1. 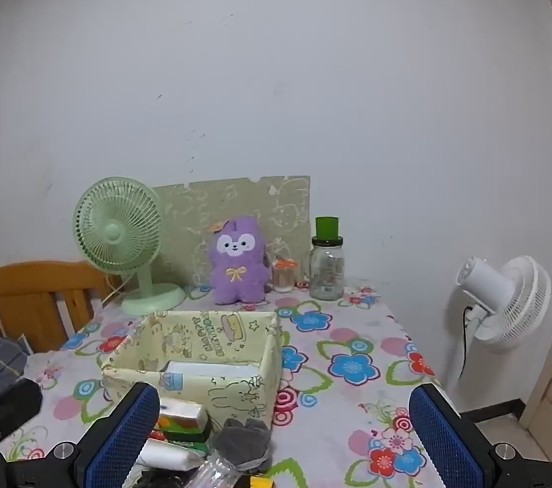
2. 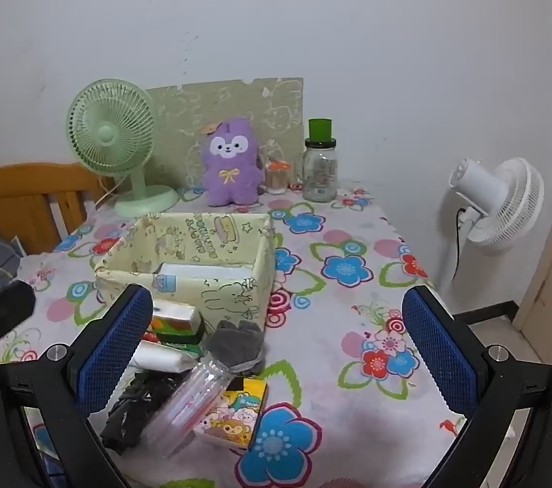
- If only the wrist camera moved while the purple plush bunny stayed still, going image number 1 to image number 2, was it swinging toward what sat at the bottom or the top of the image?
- The bottom.
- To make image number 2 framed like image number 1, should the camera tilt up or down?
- Up.
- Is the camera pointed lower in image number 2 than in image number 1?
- Yes.
